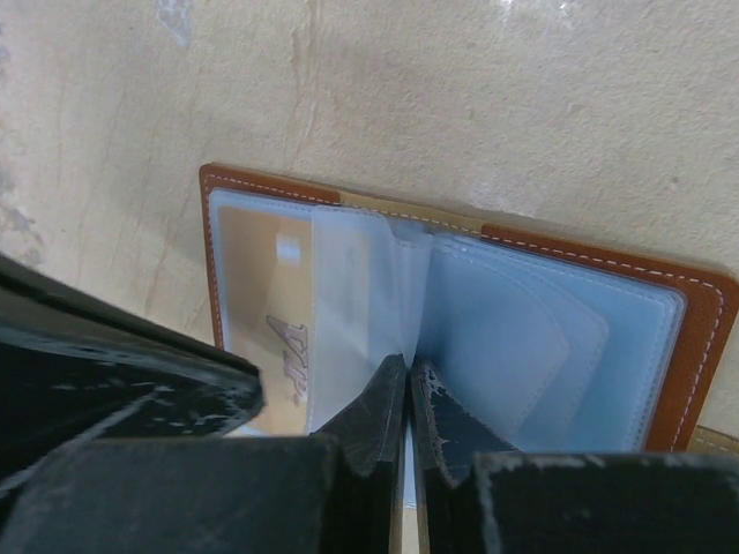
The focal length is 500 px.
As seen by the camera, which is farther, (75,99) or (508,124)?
(75,99)

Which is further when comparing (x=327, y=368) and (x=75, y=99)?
(x=75, y=99)

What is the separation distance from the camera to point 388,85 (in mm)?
129

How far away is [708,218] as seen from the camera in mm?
99

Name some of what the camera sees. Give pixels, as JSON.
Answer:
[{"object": "lifted clear sleeve", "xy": [363, 289]}]

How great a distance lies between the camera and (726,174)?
0.095 metres

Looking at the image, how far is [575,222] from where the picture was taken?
0.114 meters

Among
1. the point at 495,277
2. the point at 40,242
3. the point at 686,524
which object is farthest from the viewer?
the point at 40,242

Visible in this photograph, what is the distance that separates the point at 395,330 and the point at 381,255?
22mm

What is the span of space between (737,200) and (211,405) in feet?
0.445

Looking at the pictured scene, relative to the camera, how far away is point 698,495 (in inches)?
1.14

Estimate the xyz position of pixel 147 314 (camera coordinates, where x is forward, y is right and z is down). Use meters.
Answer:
(0.225, -0.095, 0.016)

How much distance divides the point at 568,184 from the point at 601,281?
2.4 cm

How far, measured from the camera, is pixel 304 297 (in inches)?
6.42

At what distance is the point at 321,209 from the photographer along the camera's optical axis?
0.149m

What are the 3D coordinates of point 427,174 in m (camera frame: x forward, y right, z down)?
(0.131, 0.016, -0.027)

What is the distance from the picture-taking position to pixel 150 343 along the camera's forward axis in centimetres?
12.6

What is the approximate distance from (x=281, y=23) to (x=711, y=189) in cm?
11.6
